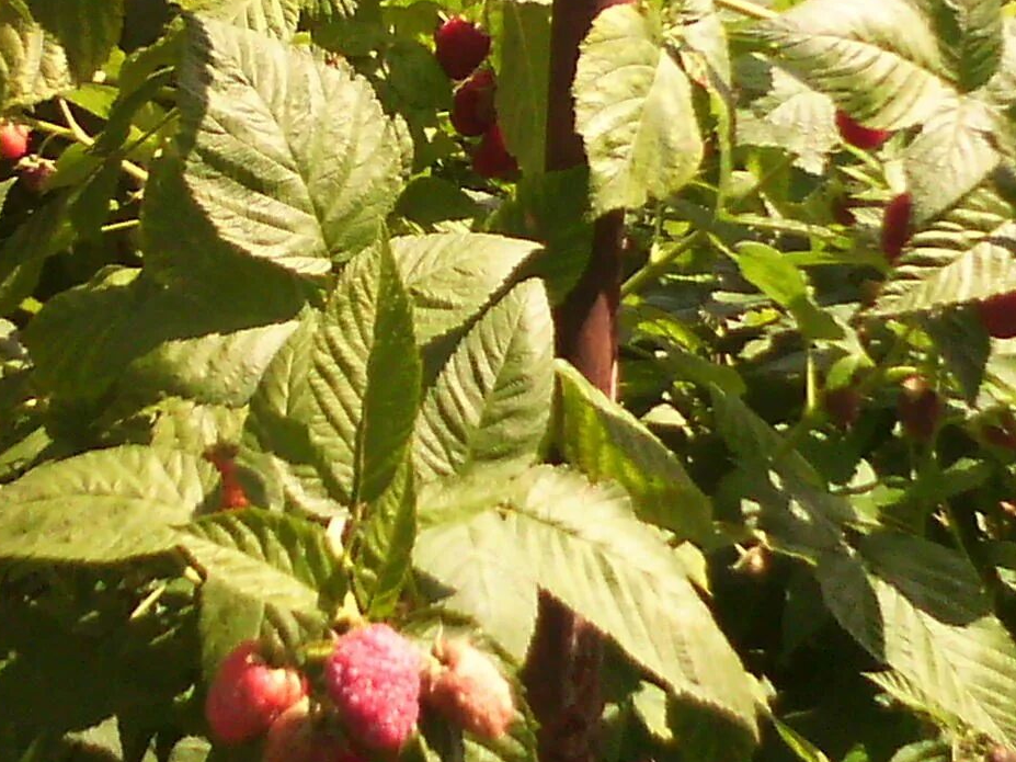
* **lens-to-ripe red raspberry at [377, 686] distance:** 36.5 cm.
* **the green leaf at [590, 579]/the spot at pixel [281, 242] farther from lens:** The spot at pixel [281, 242].
* **the spot at pixel [287, 475] distance to camera:** 40.9 cm.
* **the spot at pixel [397, 600] camera distance:** 39.7 cm.
* **the ripe red raspberry at [377, 686] to the green leaf at [590, 579] dist:** 5.5 cm.
* **dist the spot at pixel [281, 242] to the spot at pixel [592, 524]:** 10.2 cm.
